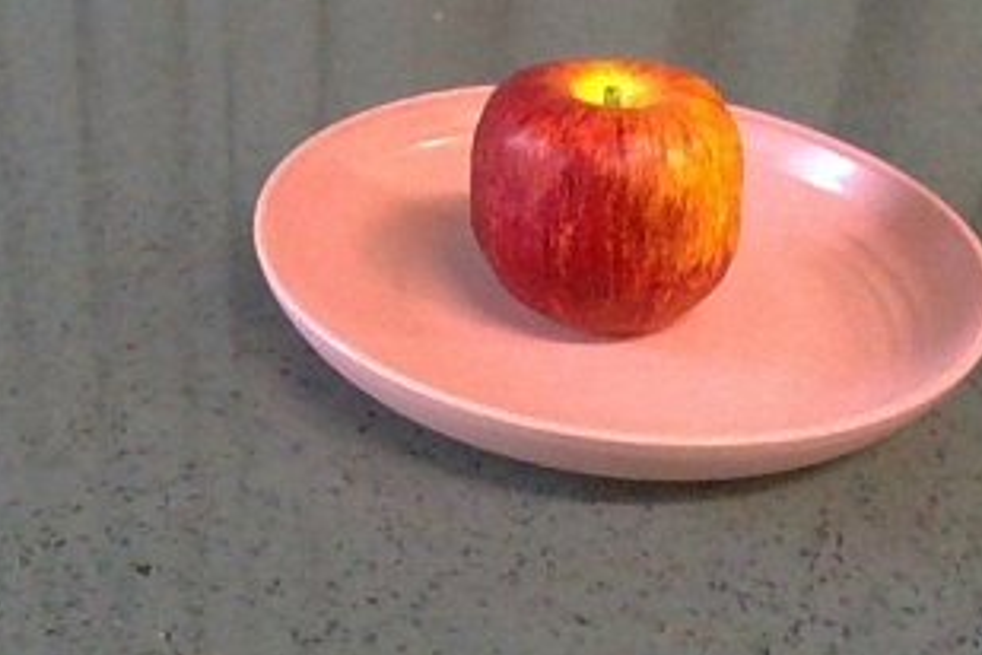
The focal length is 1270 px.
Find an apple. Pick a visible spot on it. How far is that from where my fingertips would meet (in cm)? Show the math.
Where the fingertips would meet: pixel (440, 536), depth ≈ 10.2 cm
Apple: pixel (602, 189), depth ≈ 29.6 cm
Forward = object depth - fingertip depth = 29.6 - 10.2 = 19.4 cm
Right of the fingertips ≈ 5.5 cm
Down from the fingertips ≈ -4.0 cm
Straight-line distance = sqrt(forward^2 + right^2 + down^2) = sqrt(19.4^2 + 5.5^2 + (-4.0)^2) = 20.6 cm
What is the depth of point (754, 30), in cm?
57.4
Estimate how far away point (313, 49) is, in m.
0.54
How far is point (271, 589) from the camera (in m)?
0.26
